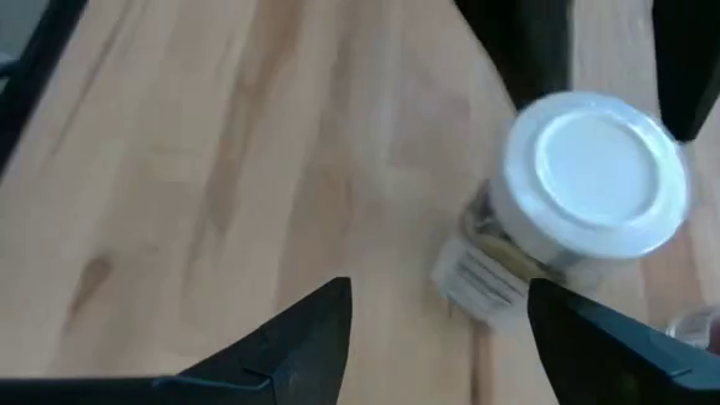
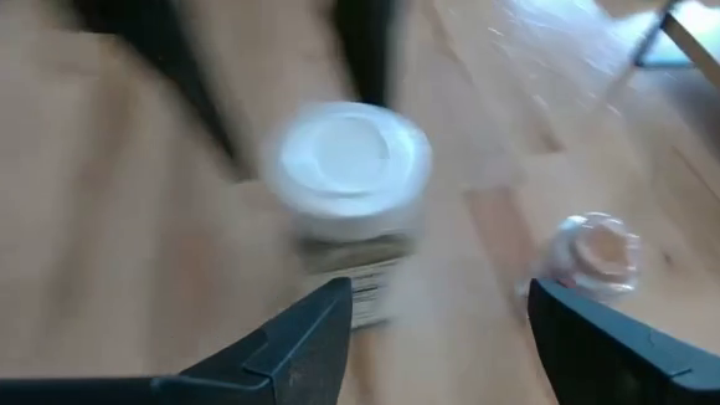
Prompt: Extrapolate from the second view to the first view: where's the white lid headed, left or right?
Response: right

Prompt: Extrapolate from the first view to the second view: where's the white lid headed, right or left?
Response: left

